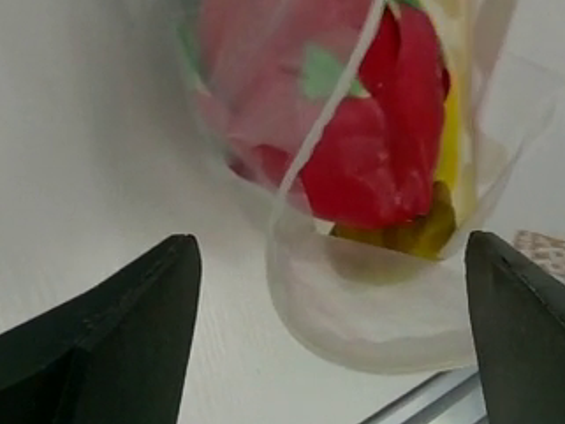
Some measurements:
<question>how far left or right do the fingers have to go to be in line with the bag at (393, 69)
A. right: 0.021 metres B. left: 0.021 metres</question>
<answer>A.</answer>
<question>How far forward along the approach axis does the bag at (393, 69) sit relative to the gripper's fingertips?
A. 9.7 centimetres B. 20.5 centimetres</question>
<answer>A.</answer>
